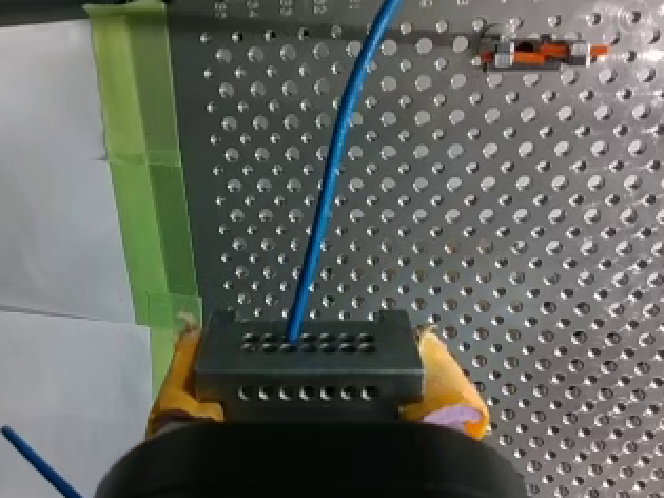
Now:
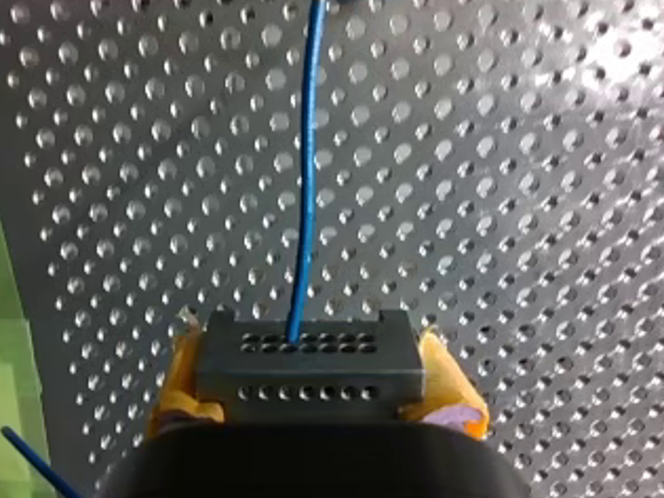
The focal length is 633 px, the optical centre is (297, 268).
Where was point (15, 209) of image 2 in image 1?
[201, 209]
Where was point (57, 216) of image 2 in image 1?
[234, 216]
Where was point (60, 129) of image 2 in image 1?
[244, 148]
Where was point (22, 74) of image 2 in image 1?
[219, 103]
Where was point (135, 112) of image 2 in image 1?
[305, 138]
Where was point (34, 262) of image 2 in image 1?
[211, 251]
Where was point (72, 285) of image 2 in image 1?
[239, 272]
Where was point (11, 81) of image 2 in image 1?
[210, 108]
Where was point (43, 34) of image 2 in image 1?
[239, 72]
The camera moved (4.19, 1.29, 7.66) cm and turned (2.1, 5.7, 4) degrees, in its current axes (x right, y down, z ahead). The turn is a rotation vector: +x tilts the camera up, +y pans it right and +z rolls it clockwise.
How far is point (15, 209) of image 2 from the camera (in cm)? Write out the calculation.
Match in image 1: (201, 209)
Lens distortion: small
Without the rotation = (201, 209) rotated by (-2.1, -5.7, -4) degrees = (133, 241)
Disparity in x = 133 - 15 = 118 px
Pixels from centre = 133 - 297 = -164 px
Depth = (focal length * move right - pixels from centre * move ahead) / disparity = (633 * 4.19 - (-164) * 7.66) / 118 = (2652.27 - (-1256.24)) / 118 = 3908.51 / 118 = 33.1 cm
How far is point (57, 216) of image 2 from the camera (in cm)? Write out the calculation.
Match in image 1: (234, 216)
Lens distortion: small
Without the rotation = (234, 216) rotated by (-2.1, -5.7, -4) degrees = (167, 245)
Disparity in x = 167 - 57 = 110 px
Pixels from centre = 167 - 297 = -130 px
Depth = (focal length * move right - pixels from centre * move ahead) / disparity = (633 * 4.19 - (-130) * 7.66) / 110 = (2652.27 - (-995.8)) / 110 = 3648.07 / 110 = 33.2 cm
